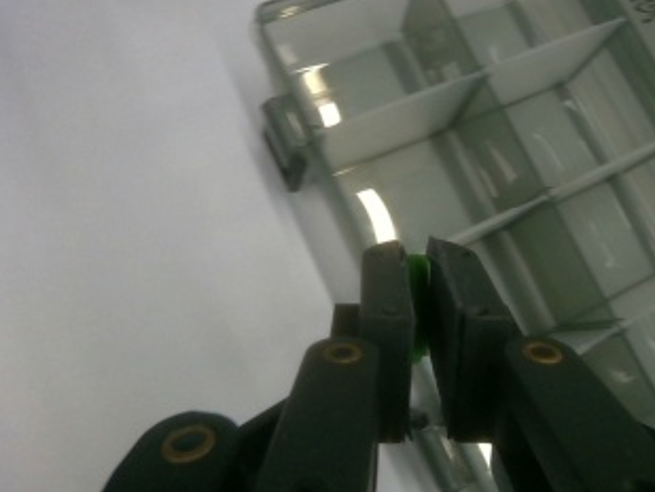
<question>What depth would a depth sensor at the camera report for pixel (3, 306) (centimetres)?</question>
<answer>17.4</answer>
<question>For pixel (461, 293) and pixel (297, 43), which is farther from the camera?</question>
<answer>pixel (297, 43)</answer>
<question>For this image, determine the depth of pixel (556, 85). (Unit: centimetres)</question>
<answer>19.9</answer>
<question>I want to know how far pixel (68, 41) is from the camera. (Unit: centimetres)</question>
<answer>19.5</answer>
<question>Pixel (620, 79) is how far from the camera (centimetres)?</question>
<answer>20.2</answer>
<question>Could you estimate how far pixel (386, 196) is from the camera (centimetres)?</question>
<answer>18.7</answer>
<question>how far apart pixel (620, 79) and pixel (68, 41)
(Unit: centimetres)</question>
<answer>24.0</answer>
